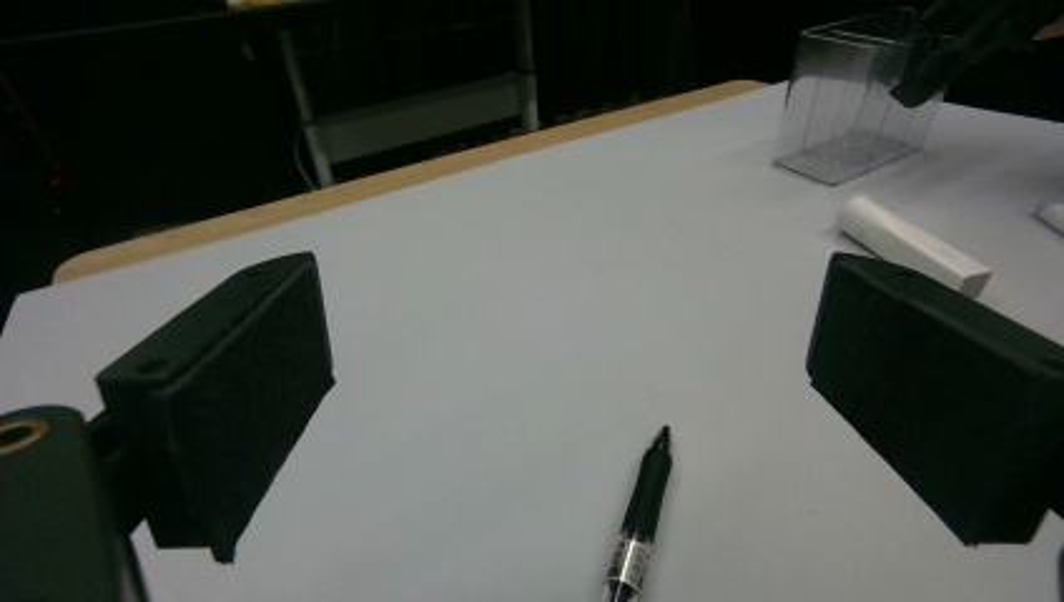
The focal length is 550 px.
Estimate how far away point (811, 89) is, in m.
0.397
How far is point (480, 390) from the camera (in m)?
0.264
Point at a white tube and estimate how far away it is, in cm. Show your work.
Position in the image: (912, 242)
Endpoints: (841, 208), (982, 290)
Span in pixels = √((982 - 841)² + (290 - 208)²) = 163 px
Real span ≈ 9.0 cm
Depth = focal length × real span / span in pixels = 550 × 9.0 / 163 = 30.4 cm
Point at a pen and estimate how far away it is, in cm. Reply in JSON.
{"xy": [641, 520], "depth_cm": 19.1}
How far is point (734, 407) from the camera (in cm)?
24.4
